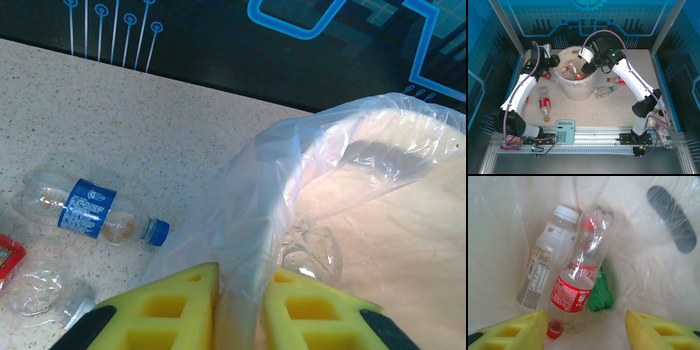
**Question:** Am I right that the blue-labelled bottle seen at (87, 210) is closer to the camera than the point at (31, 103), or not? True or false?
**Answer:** true

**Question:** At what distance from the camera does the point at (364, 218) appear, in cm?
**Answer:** about 24.8 cm

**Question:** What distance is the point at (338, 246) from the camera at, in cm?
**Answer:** about 26.8 cm

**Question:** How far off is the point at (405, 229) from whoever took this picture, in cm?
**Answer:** about 24.2 cm

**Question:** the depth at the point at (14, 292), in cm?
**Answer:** about 28.1 cm

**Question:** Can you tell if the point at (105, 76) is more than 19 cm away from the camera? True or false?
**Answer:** true

